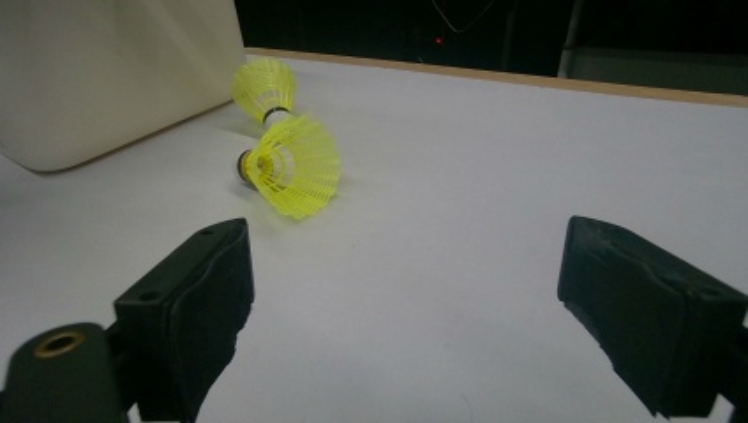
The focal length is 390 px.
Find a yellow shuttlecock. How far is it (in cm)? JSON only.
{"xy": [290, 166], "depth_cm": 27.1}
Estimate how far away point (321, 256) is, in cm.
22.4
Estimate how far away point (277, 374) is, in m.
0.164
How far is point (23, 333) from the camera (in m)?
0.192
